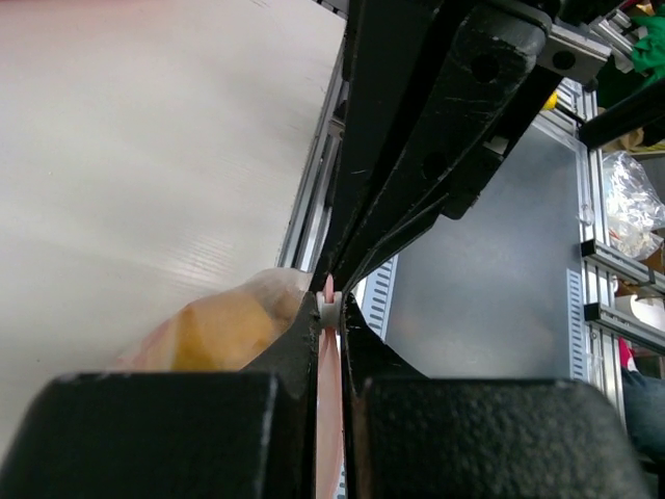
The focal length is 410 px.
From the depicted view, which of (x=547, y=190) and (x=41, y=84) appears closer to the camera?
(x=41, y=84)

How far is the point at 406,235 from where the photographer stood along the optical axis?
178 mm

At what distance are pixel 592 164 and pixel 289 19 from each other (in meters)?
0.678

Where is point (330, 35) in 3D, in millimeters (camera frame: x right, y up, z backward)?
(-8, 338, -629)

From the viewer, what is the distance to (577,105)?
0.895 metres

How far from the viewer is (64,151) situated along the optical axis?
16.18 inches

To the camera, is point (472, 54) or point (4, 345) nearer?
point (472, 54)

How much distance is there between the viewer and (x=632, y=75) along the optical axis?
3.627 feet

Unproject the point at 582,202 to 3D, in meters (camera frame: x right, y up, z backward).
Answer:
(0.483, 0.099, -0.789)

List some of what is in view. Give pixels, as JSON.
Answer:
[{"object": "zipper", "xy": [328, 395]}]

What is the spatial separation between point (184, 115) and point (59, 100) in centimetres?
12.5

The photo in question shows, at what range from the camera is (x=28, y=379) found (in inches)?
13.48

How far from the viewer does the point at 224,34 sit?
1.779 ft

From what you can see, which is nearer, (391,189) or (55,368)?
(391,189)

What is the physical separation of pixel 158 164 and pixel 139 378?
464 millimetres

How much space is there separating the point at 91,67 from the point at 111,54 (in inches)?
1.15

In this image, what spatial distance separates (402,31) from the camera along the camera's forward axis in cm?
11.7

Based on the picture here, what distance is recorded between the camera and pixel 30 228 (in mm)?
378
